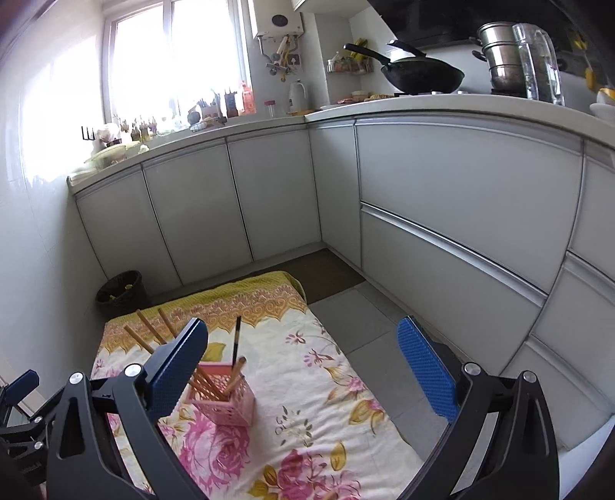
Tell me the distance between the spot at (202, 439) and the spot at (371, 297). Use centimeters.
87.4
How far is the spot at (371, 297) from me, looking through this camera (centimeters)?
100.7
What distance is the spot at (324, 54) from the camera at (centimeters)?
108.0
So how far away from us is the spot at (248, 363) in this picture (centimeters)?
42.9
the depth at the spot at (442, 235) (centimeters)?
56.1
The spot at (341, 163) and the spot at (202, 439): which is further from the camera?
spot at (341, 163)
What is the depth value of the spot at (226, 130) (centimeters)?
90.2
